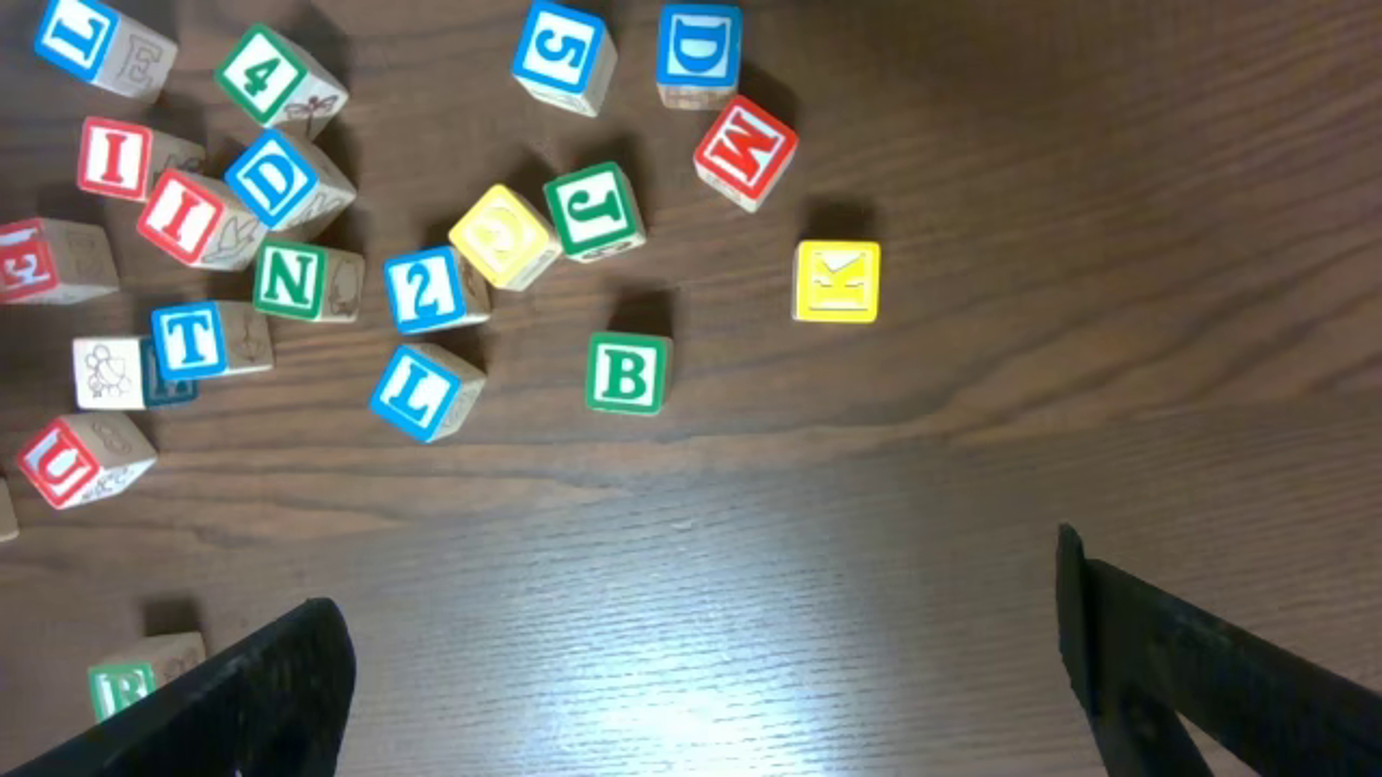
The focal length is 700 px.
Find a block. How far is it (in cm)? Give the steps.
Pixel: (428, 387)
Endpoints: (405, 431), (448, 353)
Span in the image = √((448 - 405)² + (431 - 353)²) = 89 px
True span ≈ 3.6 cm
Depth = focal length · true span / span in the image = 700 · 3.6 / 89 = 28.3 cm
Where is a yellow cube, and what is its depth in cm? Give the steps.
Pixel: (836, 266)
Endpoints: (795, 282), (877, 282)
Span in the image = 877 - 795 = 82 px
True span ≈ 3.1 cm
Depth = focal length · true span / span in the image = 700 · 3.1 / 82 = 26.5 cm
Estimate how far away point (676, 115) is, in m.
0.296
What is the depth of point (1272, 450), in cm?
28.8
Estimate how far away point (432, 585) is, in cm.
32.1
